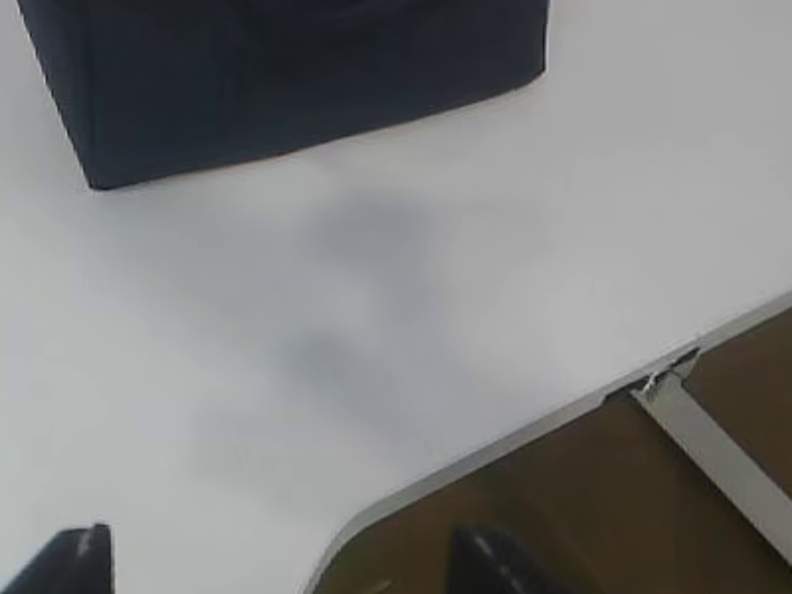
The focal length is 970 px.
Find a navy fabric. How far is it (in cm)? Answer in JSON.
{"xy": [210, 30], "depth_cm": 40.6}
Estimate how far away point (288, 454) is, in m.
0.366
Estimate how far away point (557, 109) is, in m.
0.501
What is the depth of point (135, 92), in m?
0.416
